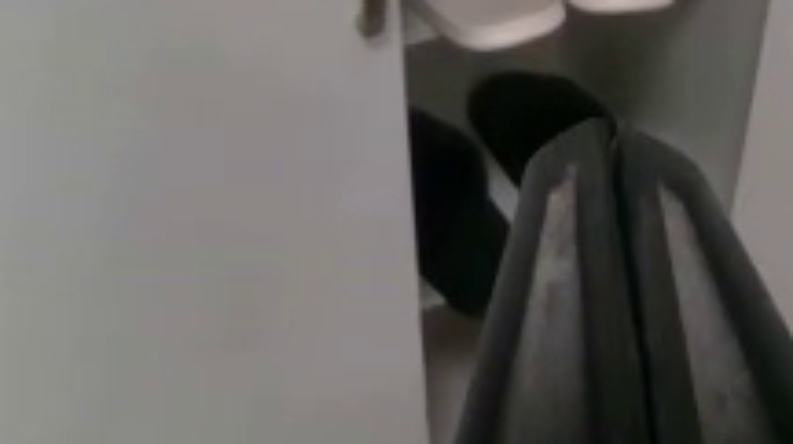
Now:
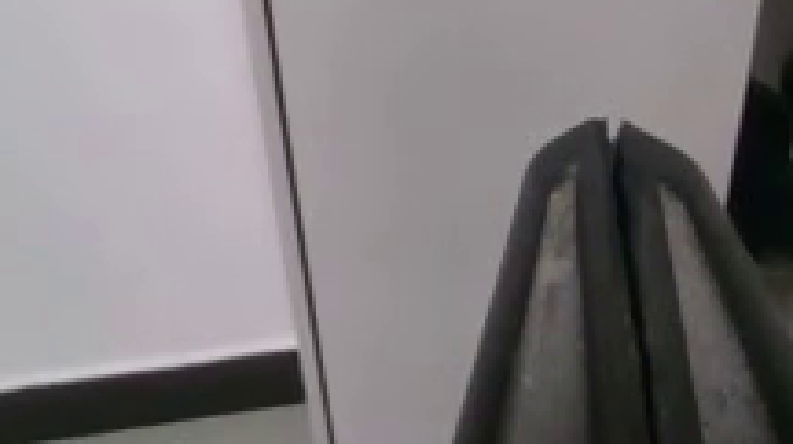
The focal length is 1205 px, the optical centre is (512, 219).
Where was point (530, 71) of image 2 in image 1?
[161, 185]
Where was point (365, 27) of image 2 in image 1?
out of view
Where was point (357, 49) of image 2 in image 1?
out of view
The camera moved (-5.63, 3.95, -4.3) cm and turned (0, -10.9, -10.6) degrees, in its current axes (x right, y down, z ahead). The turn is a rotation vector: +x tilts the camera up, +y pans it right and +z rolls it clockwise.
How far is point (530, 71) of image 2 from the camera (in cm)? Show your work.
In image 1: (161, 185)
Lens distortion: small
Corrected for the turn = (161, 185) rotated by (0, 10.9, 10.6) degrees = (410, 145)
Shift in x = 410 - 530 = -120 px
Pixels from centre = 410 - 512 = -102 px
Depth = (focal length * move right - pixels from centre * move ahead) / shift = (1205 * (-5.63) - (-102) * (-4.3)) / (-120) = (-6784.15 - 438.6) / (-120) = -7222.75 / (-120) = 60.2 cm
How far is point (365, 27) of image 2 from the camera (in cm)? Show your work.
In image 1: out of view, so can't triangulate
Depth: about 55.2 cm
